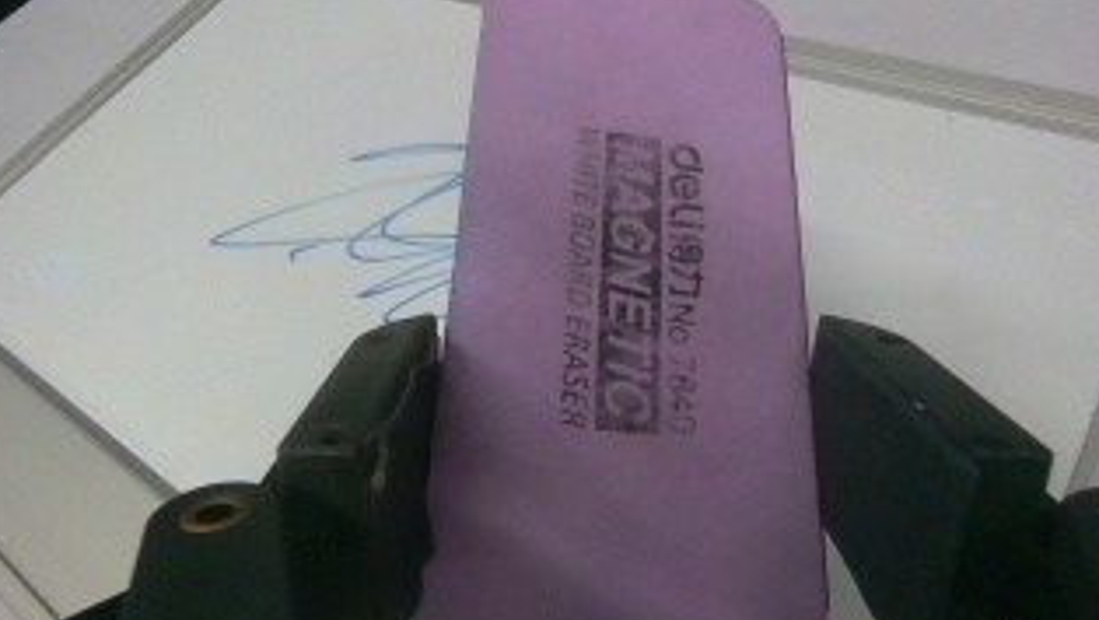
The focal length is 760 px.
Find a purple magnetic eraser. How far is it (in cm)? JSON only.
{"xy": [628, 586], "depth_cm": 8.5}
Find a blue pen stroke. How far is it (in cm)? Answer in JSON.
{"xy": [397, 243], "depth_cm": 27.3}
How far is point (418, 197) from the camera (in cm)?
28.3
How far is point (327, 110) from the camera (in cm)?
32.5
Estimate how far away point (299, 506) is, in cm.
7.0
